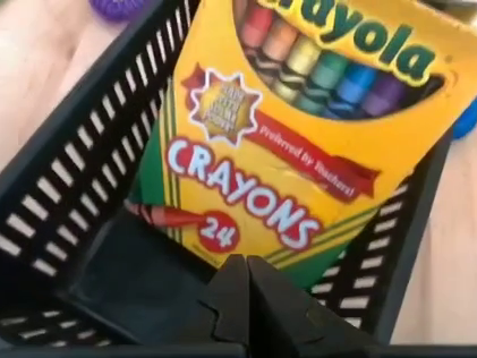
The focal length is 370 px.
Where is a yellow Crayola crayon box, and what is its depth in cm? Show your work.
Location: (322, 88)
Endpoints: (173, 76), (411, 171)
Apparent span = sqrt((411 - 173)**2 + (171 - 76)**2) = 256 px
Real span ~ 7.5 cm
Depth = focal length * real span / apparent span = 370 * 7.5 / 256 = 10.8 cm
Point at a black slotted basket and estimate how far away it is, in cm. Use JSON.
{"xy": [7, 281], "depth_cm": 11.4}
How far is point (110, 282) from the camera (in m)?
0.145
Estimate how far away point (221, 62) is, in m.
0.108
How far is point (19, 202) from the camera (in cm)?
10.7
